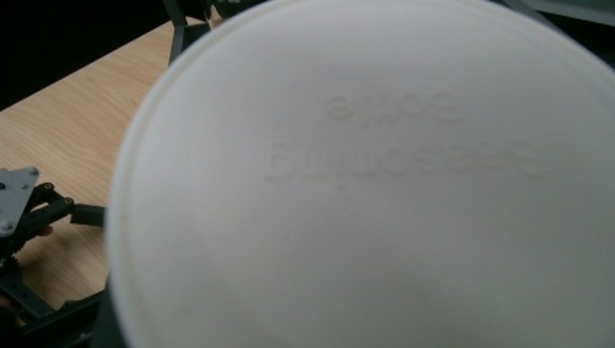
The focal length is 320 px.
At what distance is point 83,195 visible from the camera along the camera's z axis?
350 millimetres

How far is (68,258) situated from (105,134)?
0.176 metres

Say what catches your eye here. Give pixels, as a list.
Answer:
- lid (377,180)

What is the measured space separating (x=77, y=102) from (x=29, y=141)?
0.275 feet

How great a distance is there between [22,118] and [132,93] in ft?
0.479

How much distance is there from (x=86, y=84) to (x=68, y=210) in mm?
282

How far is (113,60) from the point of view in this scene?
0.526 meters

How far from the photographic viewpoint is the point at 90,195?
0.349 meters

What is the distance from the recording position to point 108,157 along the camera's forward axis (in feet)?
1.260

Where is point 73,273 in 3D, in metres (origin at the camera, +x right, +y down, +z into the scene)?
(-0.220, 0.094, 0.294)

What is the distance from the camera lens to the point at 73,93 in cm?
47.0

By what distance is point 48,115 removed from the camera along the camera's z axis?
1.438 feet

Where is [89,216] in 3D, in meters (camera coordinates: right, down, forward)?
(-0.210, 0.042, 0.302)

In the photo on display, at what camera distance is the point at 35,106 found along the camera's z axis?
1.481 ft

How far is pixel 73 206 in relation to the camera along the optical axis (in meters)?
0.294
